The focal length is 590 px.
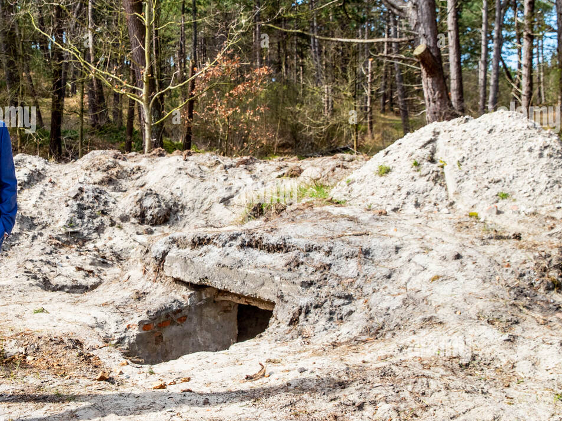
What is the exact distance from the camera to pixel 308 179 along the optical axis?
8555 millimetres

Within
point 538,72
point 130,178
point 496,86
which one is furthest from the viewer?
point 538,72

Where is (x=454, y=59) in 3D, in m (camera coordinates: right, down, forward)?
(3.57, -3.11, 12.27)

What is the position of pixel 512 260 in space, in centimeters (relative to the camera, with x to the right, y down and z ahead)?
(221, 48, 564)

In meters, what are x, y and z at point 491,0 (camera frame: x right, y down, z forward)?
(8.72, -8.69, 24.73)

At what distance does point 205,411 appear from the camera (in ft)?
11.7

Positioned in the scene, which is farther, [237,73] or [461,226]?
[237,73]

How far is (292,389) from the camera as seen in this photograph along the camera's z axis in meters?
3.86

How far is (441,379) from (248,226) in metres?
3.52

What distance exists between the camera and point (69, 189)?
8.59 m

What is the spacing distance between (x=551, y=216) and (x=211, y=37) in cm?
2591

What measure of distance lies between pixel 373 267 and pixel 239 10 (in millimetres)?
7637

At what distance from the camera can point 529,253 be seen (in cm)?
573

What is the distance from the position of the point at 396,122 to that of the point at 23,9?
22.7 metres

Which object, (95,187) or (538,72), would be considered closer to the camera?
(95,187)

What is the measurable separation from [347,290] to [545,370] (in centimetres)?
194

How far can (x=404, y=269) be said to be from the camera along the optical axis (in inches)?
224

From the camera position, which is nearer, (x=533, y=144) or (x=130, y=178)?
(x=533, y=144)

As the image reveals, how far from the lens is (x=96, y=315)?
19.0 feet

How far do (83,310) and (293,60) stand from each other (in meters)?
31.0

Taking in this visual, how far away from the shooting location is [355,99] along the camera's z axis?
77.7ft

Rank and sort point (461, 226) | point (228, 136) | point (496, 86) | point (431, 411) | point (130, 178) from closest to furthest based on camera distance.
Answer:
point (431, 411), point (461, 226), point (130, 178), point (228, 136), point (496, 86)

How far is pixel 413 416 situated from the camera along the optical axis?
3482 millimetres
